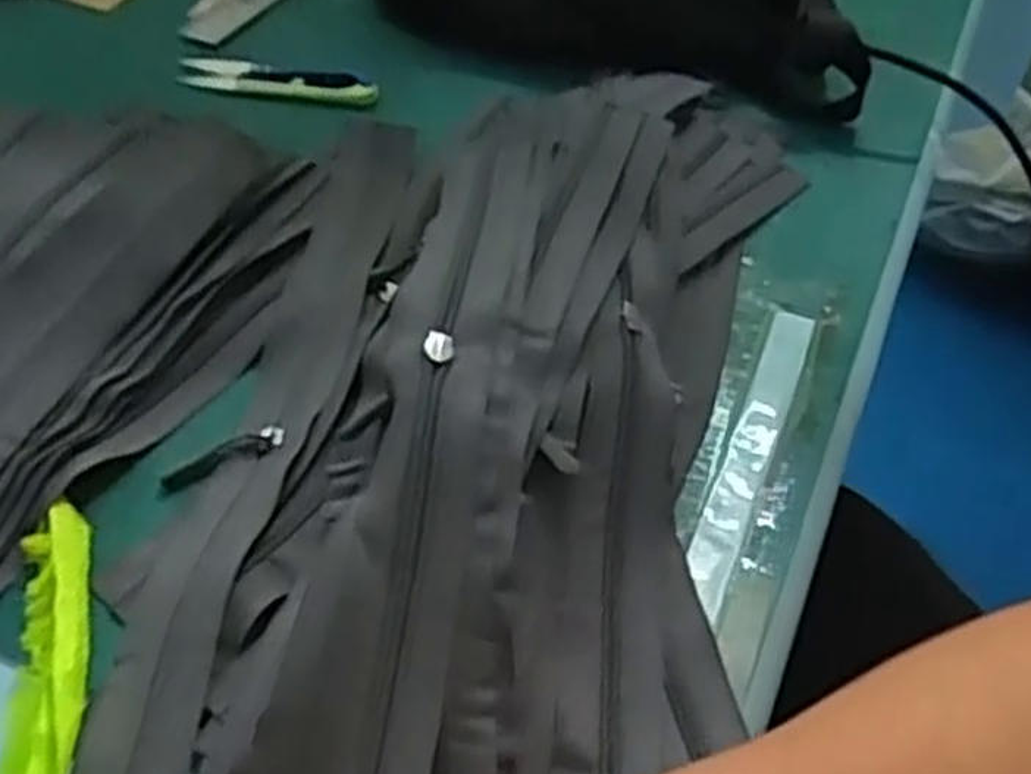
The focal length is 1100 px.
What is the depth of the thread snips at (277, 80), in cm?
64.5
